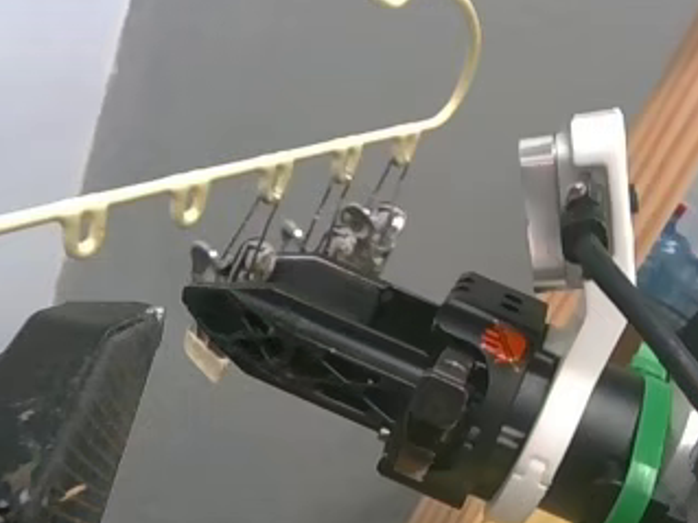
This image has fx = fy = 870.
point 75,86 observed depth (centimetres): 91.3
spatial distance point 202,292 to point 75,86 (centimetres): 70.7
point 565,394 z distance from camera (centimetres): 24.9
